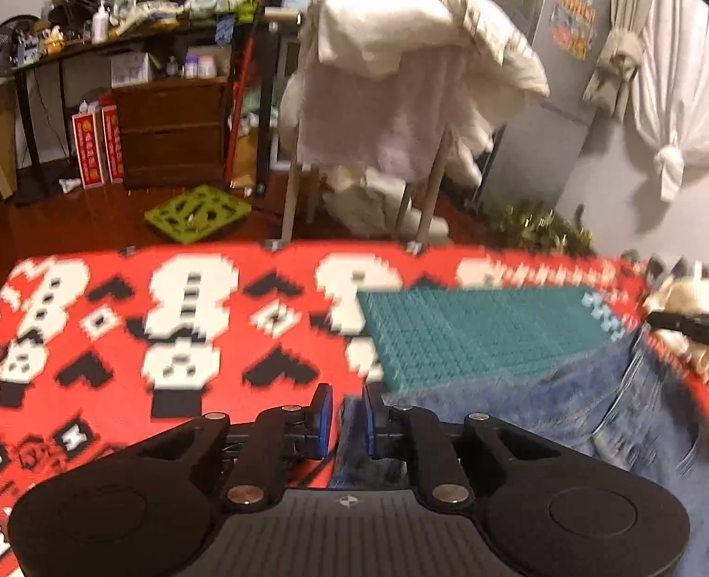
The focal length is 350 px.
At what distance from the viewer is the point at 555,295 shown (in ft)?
1.04

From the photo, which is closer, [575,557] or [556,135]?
[575,557]

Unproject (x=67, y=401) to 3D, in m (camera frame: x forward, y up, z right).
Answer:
(0.147, -0.064, -0.173)

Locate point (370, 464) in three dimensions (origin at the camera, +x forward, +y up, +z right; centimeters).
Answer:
(15.1, -8.4, 0.8)

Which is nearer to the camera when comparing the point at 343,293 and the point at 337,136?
the point at 343,293

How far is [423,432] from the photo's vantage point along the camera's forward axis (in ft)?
0.28

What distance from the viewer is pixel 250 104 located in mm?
1166

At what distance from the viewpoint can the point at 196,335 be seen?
207 mm

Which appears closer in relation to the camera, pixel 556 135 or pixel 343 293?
pixel 343 293

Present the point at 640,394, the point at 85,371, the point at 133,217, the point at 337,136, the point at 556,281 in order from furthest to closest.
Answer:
the point at 133,217 → the point at 337,136 → the point at 556,281 → the point at 640,394 → the point at 85,371

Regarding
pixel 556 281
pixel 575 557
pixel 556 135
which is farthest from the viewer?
pixel 556 135

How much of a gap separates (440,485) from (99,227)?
1.45 metres

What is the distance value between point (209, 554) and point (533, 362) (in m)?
0.26

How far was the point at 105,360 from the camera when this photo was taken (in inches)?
6.92

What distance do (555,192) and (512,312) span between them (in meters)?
1.61

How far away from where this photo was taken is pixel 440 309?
0.876 feet

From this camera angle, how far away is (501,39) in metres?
0.45

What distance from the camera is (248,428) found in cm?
8.9

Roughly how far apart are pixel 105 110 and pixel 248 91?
672 mm

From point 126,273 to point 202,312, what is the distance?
3.32 inches

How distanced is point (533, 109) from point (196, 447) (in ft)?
5.24

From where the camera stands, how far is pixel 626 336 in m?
0.27

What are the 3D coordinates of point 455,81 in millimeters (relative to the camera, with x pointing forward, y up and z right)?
(588, 416, 201)
